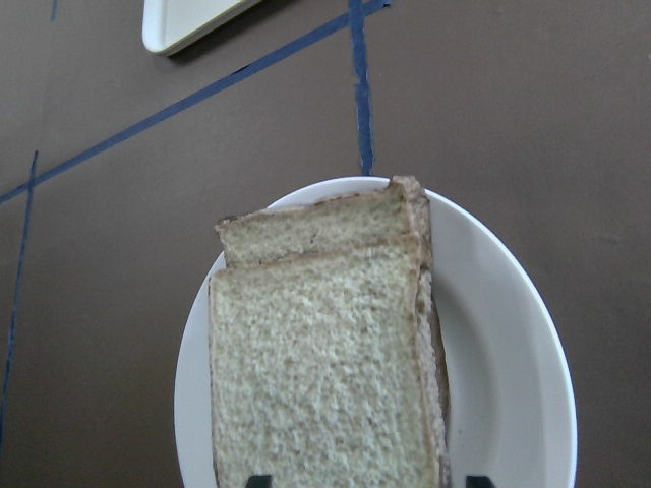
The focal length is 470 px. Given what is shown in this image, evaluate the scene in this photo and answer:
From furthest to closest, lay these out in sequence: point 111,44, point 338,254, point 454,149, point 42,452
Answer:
point 111,44 > point 42,452 > point 454,149 > point 338,254

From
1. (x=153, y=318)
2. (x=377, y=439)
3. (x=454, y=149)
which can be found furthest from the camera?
(x=153, y=318)

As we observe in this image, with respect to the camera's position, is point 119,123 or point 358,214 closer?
point 358,214

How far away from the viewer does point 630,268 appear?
18.4 cm

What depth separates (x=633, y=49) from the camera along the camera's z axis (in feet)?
0.655

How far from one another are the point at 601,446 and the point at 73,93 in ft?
1.756

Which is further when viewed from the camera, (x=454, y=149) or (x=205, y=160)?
(x=205, y=160)

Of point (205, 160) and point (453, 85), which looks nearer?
point (453, 85)

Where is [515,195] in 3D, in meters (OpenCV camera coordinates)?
(0.086, -0.021, 0.214)

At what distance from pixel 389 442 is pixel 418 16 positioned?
0.730ft

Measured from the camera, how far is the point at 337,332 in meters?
0.192

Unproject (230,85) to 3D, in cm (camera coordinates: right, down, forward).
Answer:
(-7.1, -11.5, 34.5)

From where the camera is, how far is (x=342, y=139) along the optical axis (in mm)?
277

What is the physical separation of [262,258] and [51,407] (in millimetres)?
292

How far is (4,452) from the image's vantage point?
16.52 inches

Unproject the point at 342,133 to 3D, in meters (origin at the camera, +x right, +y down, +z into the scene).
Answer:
(0.009, -0.064, 0.278)

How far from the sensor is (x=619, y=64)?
7.93 inches

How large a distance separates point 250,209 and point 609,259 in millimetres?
205

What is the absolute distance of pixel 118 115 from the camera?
1.404ft

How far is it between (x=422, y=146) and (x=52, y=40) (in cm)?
51.7

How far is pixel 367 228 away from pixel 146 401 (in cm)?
22.5

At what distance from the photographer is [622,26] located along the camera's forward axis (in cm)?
20.4

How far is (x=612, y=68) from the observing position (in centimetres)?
20.3
